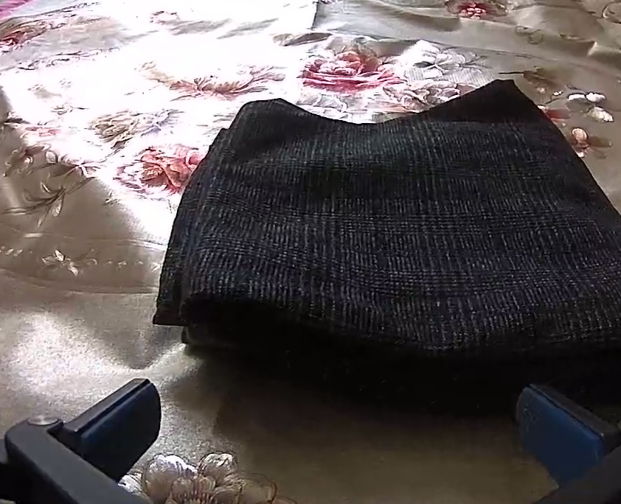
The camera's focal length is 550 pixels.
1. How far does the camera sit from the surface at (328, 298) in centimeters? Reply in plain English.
Depth: 18.9 cm.
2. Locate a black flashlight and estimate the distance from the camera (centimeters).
I can't tell, because I don't see any black flashlight.
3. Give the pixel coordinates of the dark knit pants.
(407, 247)
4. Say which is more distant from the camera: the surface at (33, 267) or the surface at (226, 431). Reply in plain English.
The surface at (33, 267), by depth.
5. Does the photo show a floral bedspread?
yes
